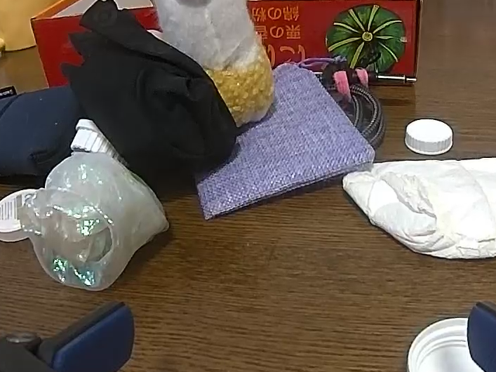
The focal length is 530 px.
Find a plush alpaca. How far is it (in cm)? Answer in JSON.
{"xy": [210, 24], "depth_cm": 26.8}
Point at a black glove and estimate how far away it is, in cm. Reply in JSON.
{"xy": [150, 102], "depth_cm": 25.9}
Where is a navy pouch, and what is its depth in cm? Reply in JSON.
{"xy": [6, 133], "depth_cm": 29.4}
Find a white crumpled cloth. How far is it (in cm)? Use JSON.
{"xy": [455, 203], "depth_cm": 24.6}
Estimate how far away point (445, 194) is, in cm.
25.1
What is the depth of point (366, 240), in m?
0.25
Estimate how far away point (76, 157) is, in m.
0.23
